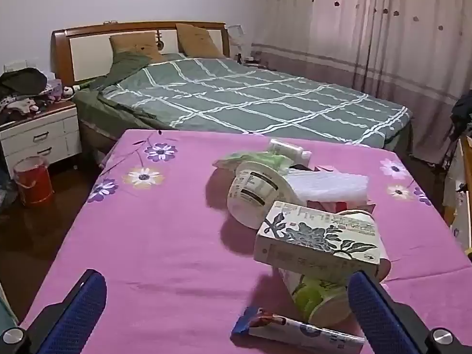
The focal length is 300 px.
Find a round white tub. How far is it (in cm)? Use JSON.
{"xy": [253, 192], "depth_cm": 36.8}
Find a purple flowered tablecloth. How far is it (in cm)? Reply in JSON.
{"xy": [153, 260], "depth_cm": 34.3}
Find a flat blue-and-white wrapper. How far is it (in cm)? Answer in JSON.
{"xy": [298, 332], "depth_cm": 23.9}
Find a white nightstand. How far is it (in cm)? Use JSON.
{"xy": [40, 135], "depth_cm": 165.5}
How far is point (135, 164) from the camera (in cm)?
54.1
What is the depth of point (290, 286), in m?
0.294
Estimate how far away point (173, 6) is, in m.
2.417
